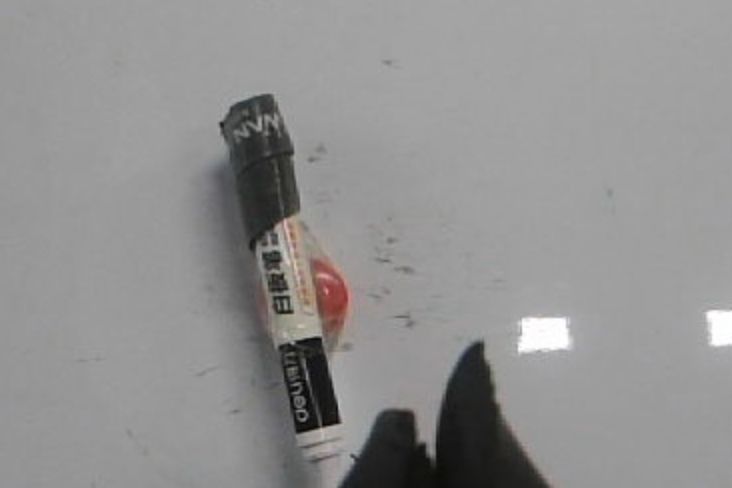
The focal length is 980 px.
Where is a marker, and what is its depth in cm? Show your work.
Position in the image: (257, 139)
Opposite edges: (265, 302), (317, 290)
Apparent size = √((317 - 265)² + (302 - 290)²) = 53 px
True size ≈ 1.7 cm
Distance = focal length × true size / apparent size = 980 × 1.7 / 53 = 31.4 cm
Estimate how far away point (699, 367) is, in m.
0.330
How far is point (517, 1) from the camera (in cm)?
35.1
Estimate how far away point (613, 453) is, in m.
0.325
